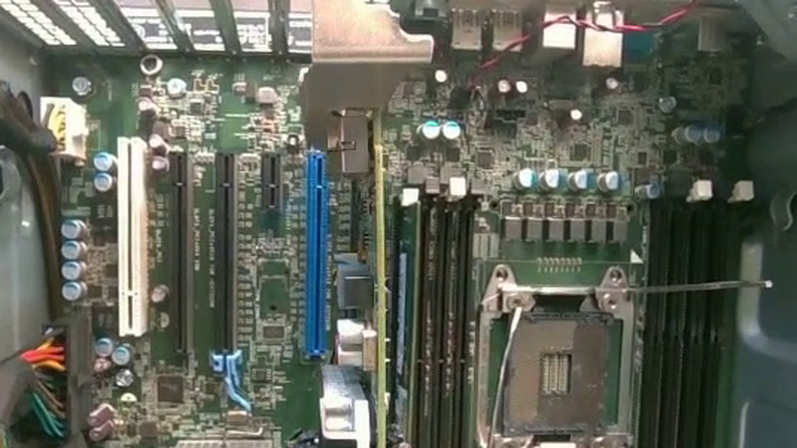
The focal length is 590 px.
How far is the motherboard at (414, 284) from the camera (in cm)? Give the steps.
Actual size: about 31.4 cm
Edges: (65, 260), (728, 307)
Size in pixels = sqrt((728 - 65)^2 + (307 - 260)^2) = 665 px
Distance = focal length * actual size / size in pixels = 590 * 31.4 / 665 = 27.9 cm
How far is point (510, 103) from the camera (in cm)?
27.0
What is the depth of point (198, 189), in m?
0.266
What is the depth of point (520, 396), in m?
0.279
